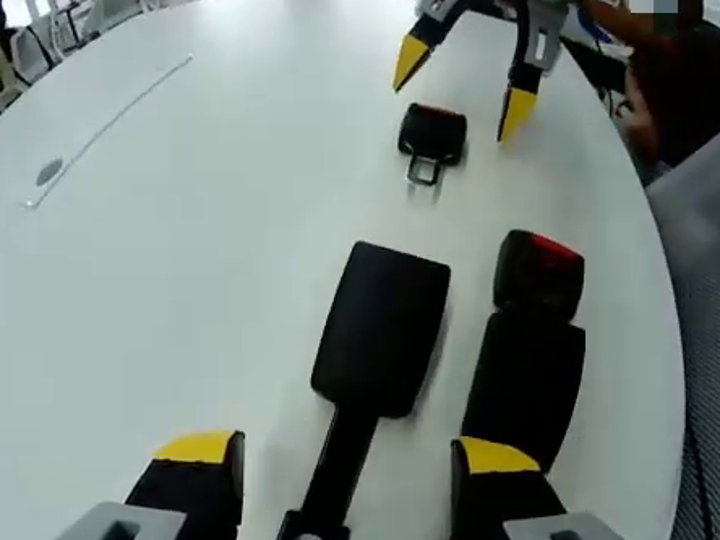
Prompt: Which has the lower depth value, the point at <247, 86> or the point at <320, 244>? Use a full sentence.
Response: In this photo, of the point at <247, 86> and the point at <320, 244>, the one closer to the camera is the point at <320, 244>.

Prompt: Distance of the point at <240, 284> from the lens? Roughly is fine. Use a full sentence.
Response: The distance from the camera to the point at <240, 284> is 7 in.

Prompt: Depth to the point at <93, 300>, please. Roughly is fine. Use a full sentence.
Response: From the lens, the point at <93, 300> is about 7 in away.

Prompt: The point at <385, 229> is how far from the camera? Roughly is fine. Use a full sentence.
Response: In this image, the depth of the point at <385, 229> is roughly 8 in.

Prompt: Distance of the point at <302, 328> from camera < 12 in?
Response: Yes.

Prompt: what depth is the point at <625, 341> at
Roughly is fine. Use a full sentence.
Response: The camera sees the point at <625, 341> at a depth of 7 in.

